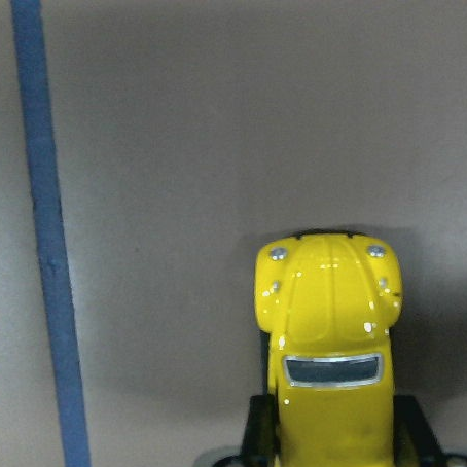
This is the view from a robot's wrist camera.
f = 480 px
End effector frame, image vertical: up or down toward the car @ <326, 285>? The answer is up.
Camera distance of the car @ <326, 285>? About 14.5 centimetres from the camera.
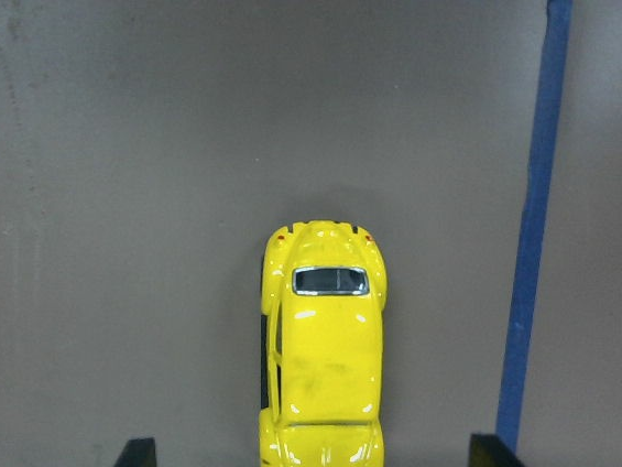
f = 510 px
End effector frame, image vertical: up or down toward the car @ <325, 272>? The answer is up.
Camera distance of the car? About 17.9 centimetres from the camera.
